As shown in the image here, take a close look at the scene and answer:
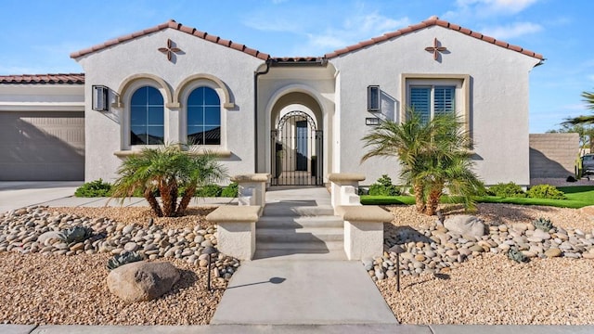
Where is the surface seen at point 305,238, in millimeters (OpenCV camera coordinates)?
(182, 1485, 6043)

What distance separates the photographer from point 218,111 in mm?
10273

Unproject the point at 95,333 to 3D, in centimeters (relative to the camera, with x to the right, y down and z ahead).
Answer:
(-233, 192, 338)

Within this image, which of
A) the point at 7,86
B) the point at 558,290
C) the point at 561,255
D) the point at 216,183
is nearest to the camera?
the point at 558,290

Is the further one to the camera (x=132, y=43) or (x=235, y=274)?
(x=132, y=43)

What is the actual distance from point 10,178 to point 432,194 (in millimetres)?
17785

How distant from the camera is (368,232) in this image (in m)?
5.49

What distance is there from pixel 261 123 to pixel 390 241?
678 centimetres

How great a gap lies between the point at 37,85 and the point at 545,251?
18.5m

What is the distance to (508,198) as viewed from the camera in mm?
8680

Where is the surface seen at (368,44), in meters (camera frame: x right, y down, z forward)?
(2.47, -4.19, 10.06)

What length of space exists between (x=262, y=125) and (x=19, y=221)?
23.5 ft

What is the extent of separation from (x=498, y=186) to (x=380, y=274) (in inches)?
292

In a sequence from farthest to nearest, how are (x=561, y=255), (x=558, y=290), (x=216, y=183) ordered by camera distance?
(x=216, y=183)
(x=561, y=255)
(x=558, y=290)

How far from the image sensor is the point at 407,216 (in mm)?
6918

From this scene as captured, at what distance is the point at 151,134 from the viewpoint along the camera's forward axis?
410 inches

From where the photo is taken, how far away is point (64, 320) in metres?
3.61

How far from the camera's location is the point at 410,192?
935cm

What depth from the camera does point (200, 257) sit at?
514cm

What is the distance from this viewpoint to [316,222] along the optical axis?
6398mm

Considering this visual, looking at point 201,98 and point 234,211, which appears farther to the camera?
point 201,98

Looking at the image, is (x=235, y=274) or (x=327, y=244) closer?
(x=235, y=274)

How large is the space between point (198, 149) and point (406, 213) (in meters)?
7.00
